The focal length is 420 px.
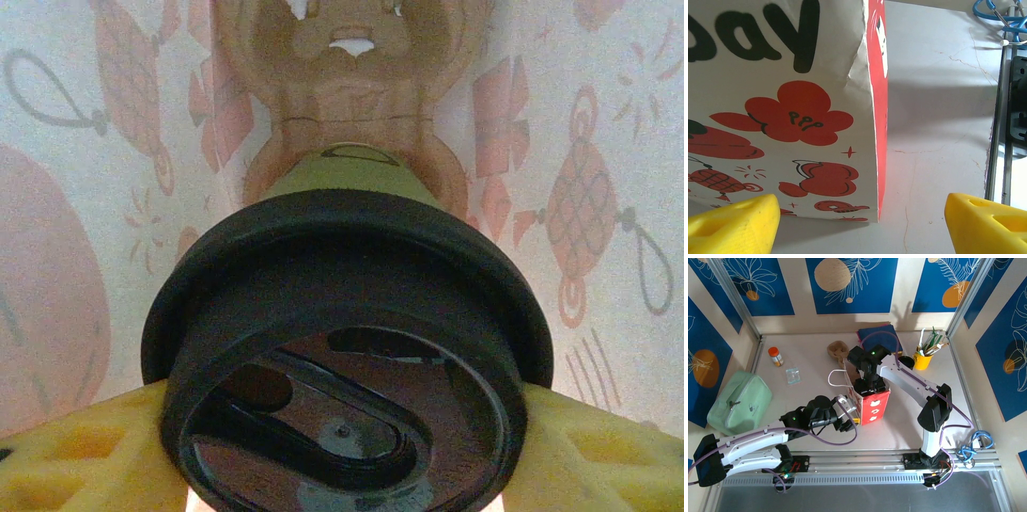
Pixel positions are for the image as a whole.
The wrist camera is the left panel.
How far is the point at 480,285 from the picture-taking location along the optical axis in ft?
0.25

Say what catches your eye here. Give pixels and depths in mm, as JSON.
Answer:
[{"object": "coffee", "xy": [342, 174], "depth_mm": 112}, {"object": "brown cardboard carrier", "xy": [351, 73], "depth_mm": 183}]

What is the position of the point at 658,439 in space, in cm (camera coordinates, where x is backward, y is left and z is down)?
(-6.8, -5.2, 3.0)

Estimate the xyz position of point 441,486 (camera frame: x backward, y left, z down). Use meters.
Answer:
(-0.085, -0.021, 0.047)

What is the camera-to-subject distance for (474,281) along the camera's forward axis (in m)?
0.08

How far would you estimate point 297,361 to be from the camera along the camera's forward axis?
70 mm

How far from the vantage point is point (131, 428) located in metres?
0.07

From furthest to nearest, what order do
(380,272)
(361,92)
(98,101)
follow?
(361,92), (98,101), (380,272)

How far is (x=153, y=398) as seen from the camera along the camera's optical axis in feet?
0.27

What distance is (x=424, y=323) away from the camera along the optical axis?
2.47 inches

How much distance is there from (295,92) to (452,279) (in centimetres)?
14.2

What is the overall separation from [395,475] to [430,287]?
41 mm

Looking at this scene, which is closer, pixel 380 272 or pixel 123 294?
pixel 380 272

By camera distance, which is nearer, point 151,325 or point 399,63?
point 151,325

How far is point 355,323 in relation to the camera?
63 millimetres

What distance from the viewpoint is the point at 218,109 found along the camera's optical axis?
18.4 cm

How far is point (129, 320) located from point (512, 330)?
3.51 inches

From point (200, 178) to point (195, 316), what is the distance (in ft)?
0.32
